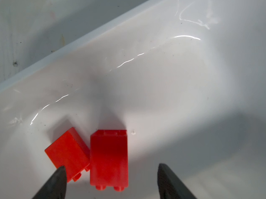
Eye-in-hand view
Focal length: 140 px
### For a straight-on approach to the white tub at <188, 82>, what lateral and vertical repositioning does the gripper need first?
Right by 82 mm, up by 26 mm.

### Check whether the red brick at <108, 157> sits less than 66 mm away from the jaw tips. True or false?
True.

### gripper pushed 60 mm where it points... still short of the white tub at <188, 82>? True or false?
True.

